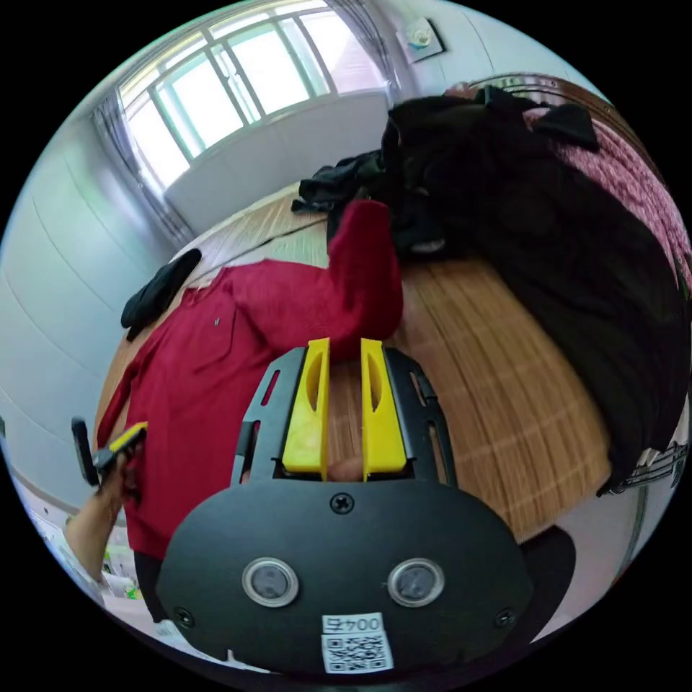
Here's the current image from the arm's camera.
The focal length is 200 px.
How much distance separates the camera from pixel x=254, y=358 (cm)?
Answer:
I'd estimate 31.4cm.
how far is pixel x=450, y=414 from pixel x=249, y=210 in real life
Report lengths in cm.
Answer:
Roughly 154.4cm in a straight line.
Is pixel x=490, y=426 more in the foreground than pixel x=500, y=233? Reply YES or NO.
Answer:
YES
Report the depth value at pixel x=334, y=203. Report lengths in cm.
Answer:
The camera is 53.1cm from pixel x=334, y=203.
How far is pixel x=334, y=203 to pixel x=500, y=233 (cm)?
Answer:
Estimated: 50.2cm.
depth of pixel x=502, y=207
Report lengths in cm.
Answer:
Looks like 18.4cm.
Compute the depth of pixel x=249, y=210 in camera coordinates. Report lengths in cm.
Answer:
It's 106.4cm away.
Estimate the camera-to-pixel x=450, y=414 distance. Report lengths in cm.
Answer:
Close to 19.7cm.
